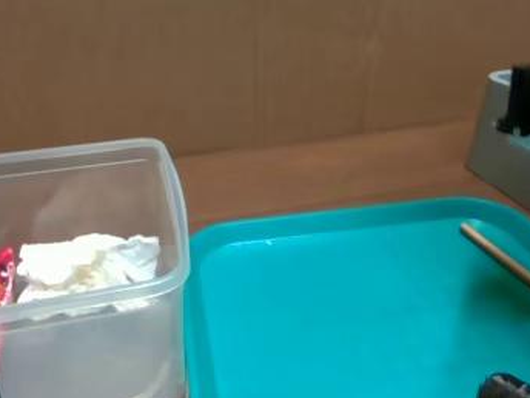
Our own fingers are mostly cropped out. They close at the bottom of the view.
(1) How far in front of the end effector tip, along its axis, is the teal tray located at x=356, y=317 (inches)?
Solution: 8.6 in or so.
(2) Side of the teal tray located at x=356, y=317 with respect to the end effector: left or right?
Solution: Looks like right.
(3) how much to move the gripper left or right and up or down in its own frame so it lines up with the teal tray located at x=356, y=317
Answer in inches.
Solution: It's 3.3 in right and 5.9 in down in the gripper's frame.
